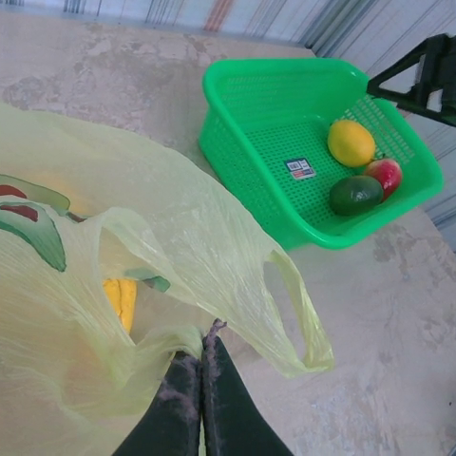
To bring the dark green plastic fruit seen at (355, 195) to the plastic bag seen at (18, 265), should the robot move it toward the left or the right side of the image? Left.
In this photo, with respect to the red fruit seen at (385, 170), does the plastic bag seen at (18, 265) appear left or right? Left.
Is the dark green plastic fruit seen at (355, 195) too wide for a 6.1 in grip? No.
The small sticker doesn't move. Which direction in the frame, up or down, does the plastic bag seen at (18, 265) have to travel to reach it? Up.
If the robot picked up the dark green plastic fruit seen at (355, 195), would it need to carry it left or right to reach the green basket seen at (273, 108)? Left.
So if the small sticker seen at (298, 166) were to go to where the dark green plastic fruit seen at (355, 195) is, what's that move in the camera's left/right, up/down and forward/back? Right by 2.6 in, down by 1.9 in, back by 2.0 in.
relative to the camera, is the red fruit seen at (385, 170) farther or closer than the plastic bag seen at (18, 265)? Farther.
